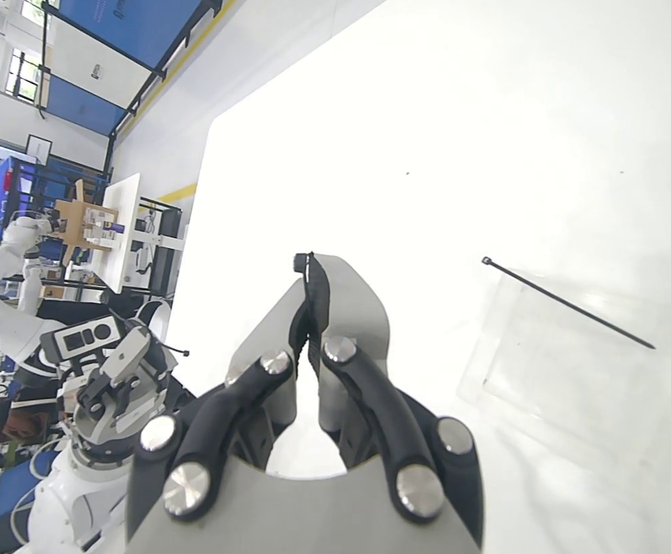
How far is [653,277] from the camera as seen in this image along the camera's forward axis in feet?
0.593

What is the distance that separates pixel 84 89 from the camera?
334.2 cm

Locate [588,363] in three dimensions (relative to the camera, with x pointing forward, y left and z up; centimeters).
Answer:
(19.5, -16.2, -5.5)

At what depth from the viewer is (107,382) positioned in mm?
252

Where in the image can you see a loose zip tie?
(567,303)

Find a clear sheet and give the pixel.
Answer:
(585,387)

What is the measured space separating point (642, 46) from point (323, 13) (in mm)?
1819

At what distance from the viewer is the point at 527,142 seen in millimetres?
238

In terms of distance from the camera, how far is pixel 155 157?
10.232ft

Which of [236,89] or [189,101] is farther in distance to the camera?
[189,101]

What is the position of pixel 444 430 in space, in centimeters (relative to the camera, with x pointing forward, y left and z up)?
(7.2, -2.6, -3.7)

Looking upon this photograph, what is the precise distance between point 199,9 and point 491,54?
3293 mm

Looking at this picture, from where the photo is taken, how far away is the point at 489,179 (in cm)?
25.4

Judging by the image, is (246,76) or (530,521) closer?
(530,521)

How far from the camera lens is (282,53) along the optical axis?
1753mm

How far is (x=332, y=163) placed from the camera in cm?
39.3

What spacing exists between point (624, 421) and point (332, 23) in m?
1.877

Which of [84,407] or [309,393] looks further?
[309,393]

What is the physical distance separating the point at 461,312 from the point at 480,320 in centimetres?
1.7
